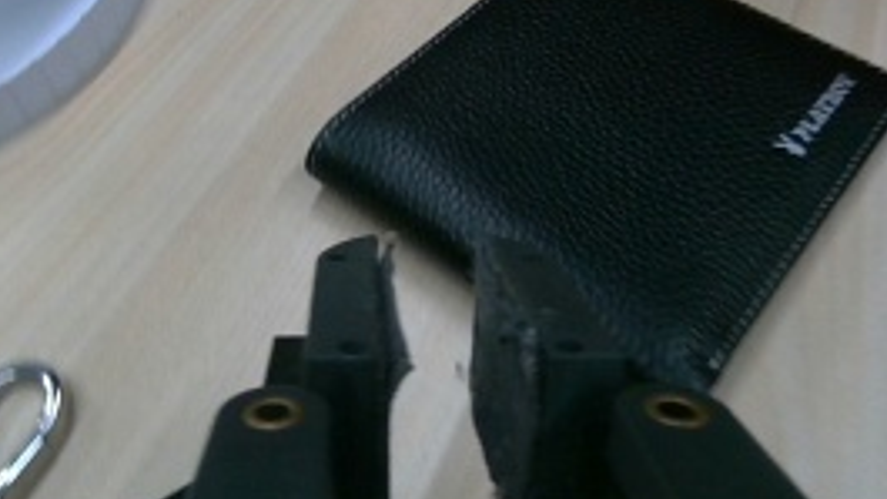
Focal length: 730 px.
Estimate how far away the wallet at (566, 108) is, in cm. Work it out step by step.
True span ≈ 10.2 cm
Edge pixels: (435, 35), (806, 243)
Span in the image = √((806 - 435)² + (243 - 35)²) = 425 px
Depth = focal length · true span / span in the image = 730 · 10.2 / 425 = 17.5 cm
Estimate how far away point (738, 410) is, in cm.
14.7
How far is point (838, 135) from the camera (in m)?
0.171
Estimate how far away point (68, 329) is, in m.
0.166
